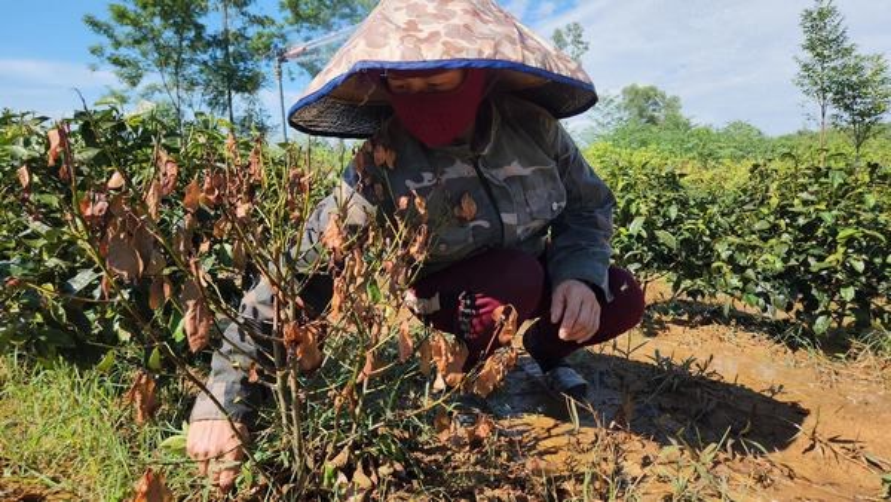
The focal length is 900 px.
Q1. At what distance from the camera does the hat brim appear?
1: 69 cm
2: 148 cm
A1. 2

Q2. What depth does the camera see the face mask at?
1: 266 cm
2: 133 cm
3: 533 cm
A2. 2

Q3. Would you say the camouflage jacket lies more than 70 cm from where the camera is?
1: No
2: Yes
A3. 2

Q4. Which sits further from the lens, the maroon pants or pixel x=890, y=199?
1: the maroon pants
2: pixel x=890, y=199
A4. 2

Q5. Let me know the depth of pixel x=496, y=207.
1: 362 cm
2: 146 cm
3: 230 cm
4: 93 cm
A5. 2

Q6. How far away does pixel x=324, y=126 sit from the point where this was shot?
1: 86 cm
2: 148 cm
A6. 2

Q7. What depth does the camera see pixel x=470, y=82 at?
1: 88 cm
2: 132 cm
3: 59 cm
4: 196 cm
A7. 2

